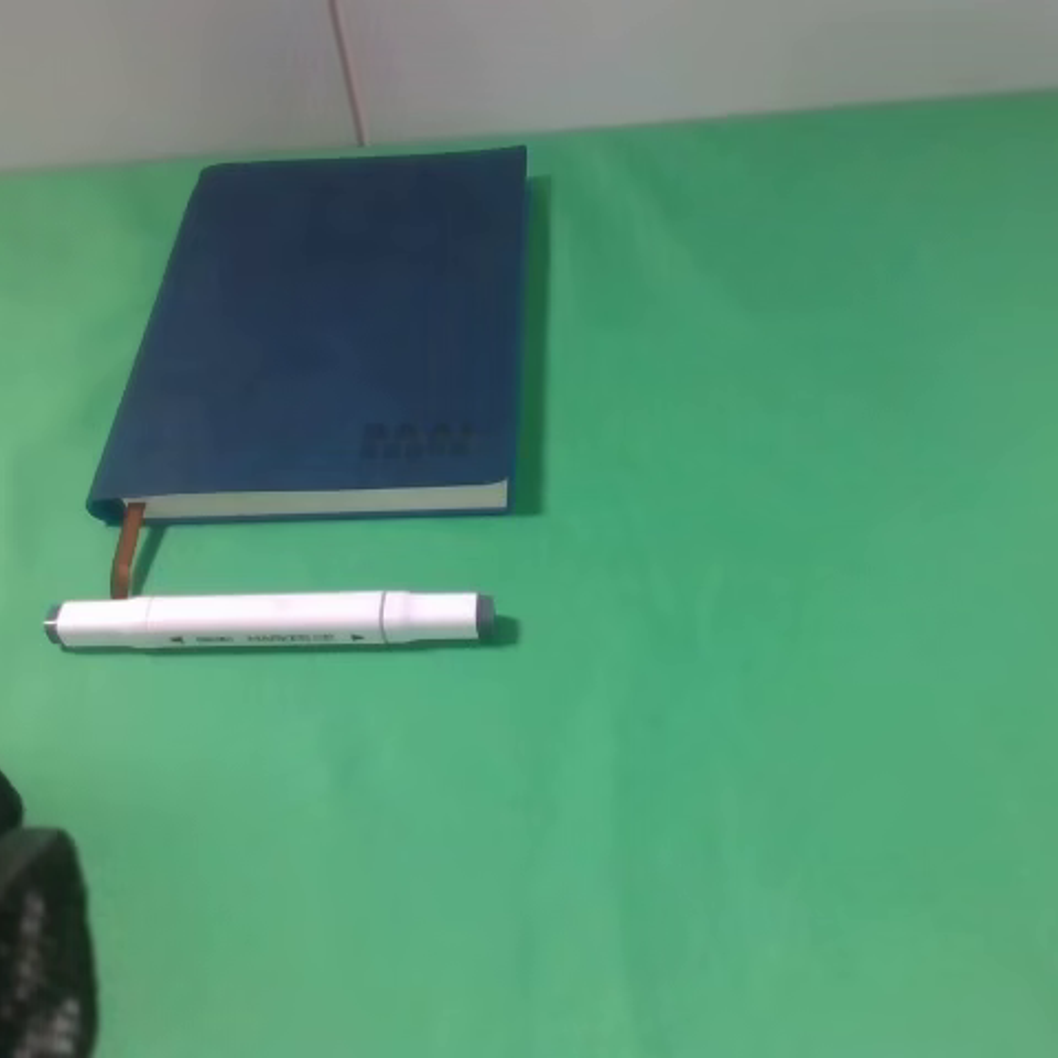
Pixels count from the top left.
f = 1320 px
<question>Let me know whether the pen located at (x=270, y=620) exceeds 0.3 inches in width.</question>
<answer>Yes</answer>
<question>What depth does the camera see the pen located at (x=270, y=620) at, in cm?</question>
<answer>44.5</answer>
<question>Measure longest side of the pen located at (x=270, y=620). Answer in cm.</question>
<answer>15.2</answer>
